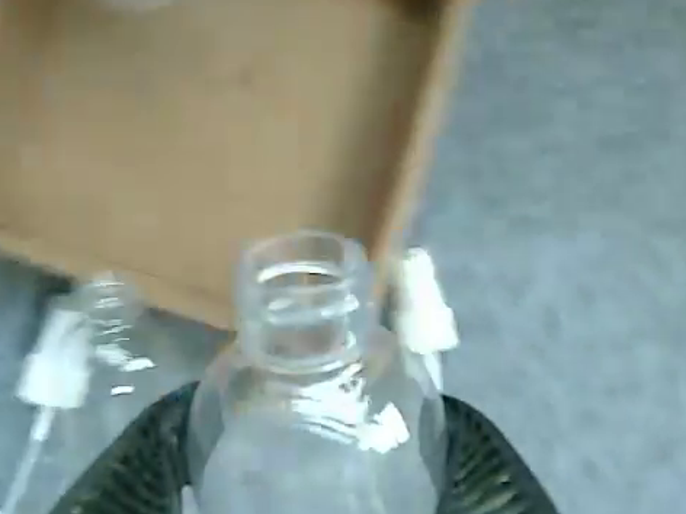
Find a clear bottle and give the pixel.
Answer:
[303, 445]

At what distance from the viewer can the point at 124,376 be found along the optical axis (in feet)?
0.865

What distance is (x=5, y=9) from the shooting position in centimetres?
21.6

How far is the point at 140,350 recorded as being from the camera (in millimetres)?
264

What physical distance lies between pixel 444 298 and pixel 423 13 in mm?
117

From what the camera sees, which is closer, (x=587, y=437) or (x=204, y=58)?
(x=204, y=58)

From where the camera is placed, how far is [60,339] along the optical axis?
253mm

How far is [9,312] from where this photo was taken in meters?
0.258

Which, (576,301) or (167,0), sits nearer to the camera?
(167,0)

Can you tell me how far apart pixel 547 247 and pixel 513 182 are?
0.032 m

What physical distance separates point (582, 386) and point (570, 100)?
12.3 centimetres

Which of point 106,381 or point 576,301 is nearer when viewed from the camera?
point 106,381

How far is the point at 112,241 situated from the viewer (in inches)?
10.29

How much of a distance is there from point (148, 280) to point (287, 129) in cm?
8.2

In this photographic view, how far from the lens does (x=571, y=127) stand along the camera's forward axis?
0.927ft

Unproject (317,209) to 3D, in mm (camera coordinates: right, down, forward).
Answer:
(-10, -19, 270)

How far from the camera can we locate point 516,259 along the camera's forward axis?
281 mm

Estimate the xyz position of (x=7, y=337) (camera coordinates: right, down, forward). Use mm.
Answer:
(-133, 32, 258)
